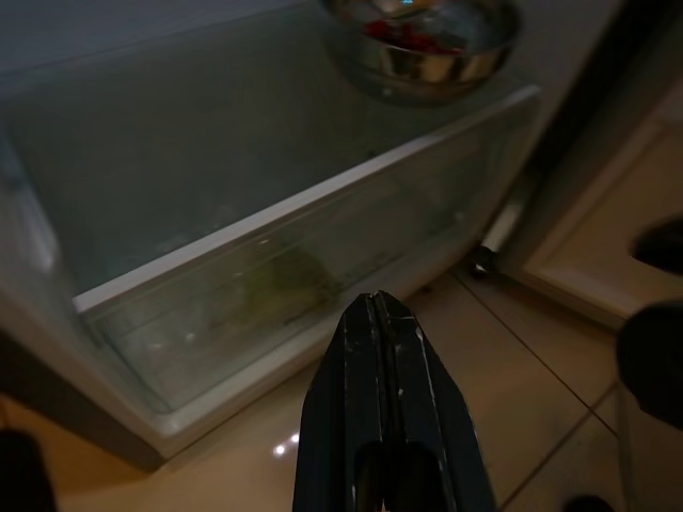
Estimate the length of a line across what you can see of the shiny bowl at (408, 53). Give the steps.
Actual size ≈ 14.1 cm
Endpoints: (330, 53), (509, 53)
Apparent size = 509 - 330 = 179 px
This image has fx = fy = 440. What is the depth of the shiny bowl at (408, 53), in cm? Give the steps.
Depth = focal length × actual size / apparent size = 440 × 14.1 / 179 = 34.7 cm
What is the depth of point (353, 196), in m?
0.357
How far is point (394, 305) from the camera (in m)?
0.095
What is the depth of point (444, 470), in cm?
6.3
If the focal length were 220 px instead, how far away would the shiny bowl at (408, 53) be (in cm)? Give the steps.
Depth = focal length × actual size / apparent size = 220 × 14.1 / 179 = 17.3 cm
